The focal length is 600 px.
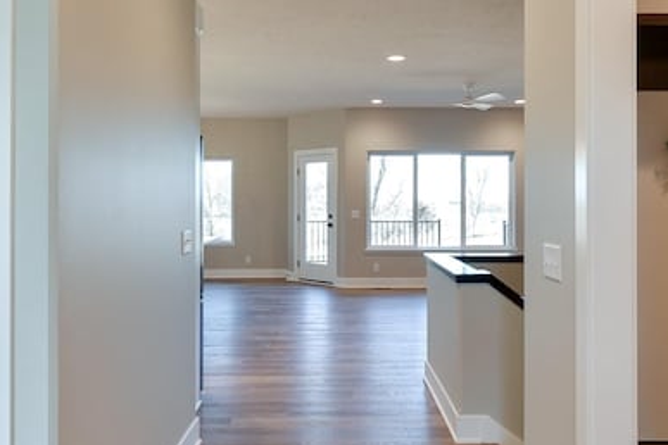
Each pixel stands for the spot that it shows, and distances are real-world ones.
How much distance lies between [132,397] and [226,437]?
52.4 inches

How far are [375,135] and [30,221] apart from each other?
317 inches

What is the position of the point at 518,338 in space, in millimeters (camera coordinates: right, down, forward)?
(1019, 641, 3258)

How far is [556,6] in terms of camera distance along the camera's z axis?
1999 mm

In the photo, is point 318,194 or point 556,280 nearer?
point 556,280

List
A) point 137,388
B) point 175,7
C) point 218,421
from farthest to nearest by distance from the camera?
point 218,421 → point 175,7 → point 137,388

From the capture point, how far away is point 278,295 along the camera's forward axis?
8783 millimetres

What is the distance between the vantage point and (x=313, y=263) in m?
10.1

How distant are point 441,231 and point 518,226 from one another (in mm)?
1229

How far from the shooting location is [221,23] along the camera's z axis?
4.82m

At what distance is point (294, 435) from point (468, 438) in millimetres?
1003

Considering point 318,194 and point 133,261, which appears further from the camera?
point 318,194

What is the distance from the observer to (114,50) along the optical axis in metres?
2.08

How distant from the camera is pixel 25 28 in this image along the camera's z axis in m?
1.60

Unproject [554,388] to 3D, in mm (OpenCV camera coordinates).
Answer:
(754, 568, 2015)

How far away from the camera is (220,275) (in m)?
10.5

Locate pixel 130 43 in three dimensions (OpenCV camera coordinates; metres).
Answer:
(-0.76, -0.67, 2.24)

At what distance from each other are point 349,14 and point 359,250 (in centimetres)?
536

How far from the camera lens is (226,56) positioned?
19.5 feet

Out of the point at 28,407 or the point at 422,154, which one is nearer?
the point at 28,407

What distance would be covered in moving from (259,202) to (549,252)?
28.6ft

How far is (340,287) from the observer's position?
952 centimetres

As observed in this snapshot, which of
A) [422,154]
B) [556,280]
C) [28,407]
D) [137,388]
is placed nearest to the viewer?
[28,407]
